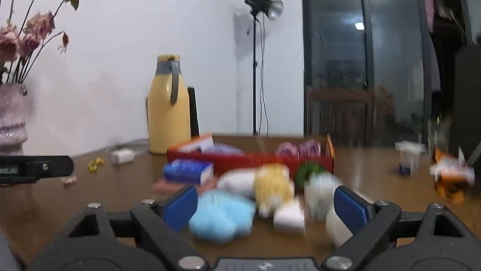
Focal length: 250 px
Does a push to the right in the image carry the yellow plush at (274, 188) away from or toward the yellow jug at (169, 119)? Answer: Away from
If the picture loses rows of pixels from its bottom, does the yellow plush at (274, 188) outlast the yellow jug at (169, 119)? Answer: No
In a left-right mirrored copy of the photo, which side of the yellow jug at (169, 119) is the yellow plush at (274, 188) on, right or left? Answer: Left
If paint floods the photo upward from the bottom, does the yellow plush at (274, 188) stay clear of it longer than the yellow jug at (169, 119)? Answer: No
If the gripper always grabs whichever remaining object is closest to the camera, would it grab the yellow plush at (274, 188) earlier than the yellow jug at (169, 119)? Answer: Yes
